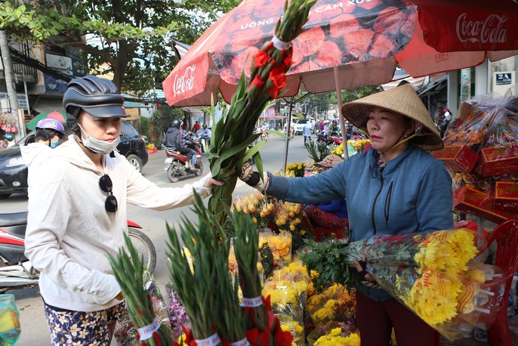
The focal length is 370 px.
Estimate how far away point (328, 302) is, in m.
2.397
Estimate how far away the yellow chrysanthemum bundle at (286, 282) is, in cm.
219.9
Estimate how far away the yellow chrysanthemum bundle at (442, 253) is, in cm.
131.8
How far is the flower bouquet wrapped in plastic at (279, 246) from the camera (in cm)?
264.6
